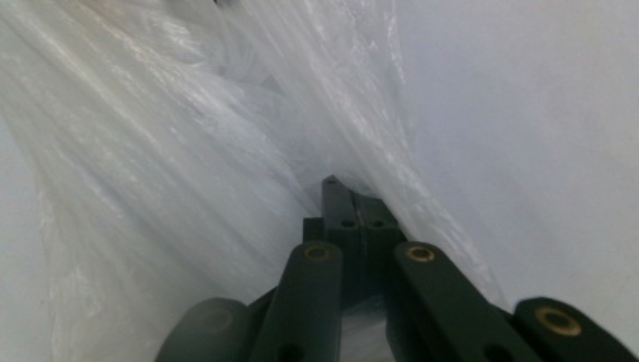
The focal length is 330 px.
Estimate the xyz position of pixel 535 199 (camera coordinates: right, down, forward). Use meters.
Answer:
(0.087, 0.008, 0.130)

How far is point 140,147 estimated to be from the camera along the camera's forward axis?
3.54 inches

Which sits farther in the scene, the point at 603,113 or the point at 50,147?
the point at 603,113

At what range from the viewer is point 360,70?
107mm

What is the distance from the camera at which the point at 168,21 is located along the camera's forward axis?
97mm

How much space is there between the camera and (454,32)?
0.138 m

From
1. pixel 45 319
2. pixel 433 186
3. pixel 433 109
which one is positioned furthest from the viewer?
pixel 433 109

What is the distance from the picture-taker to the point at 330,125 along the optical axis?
0.099m

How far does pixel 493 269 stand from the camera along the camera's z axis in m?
0.113

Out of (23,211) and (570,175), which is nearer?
(23,211)

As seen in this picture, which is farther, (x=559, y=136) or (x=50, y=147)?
(x=559, y=136)

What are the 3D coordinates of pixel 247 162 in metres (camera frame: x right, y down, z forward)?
(-0.021, -0.005, 0.095)

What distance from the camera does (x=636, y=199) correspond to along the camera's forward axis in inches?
5.43

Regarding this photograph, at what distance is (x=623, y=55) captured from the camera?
5.96 inches

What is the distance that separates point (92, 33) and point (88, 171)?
0.131ft

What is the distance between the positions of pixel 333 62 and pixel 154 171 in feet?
0.205

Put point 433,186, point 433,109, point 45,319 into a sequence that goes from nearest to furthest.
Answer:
point 45,319
point 433,186
point 433,109

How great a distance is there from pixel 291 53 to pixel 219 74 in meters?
0.023

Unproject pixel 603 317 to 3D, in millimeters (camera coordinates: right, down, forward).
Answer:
(110, 53, 125)

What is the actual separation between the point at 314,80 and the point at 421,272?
0.065 meters

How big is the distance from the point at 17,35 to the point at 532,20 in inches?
7.53

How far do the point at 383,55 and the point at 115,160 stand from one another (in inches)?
3.50

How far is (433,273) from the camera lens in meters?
0.064
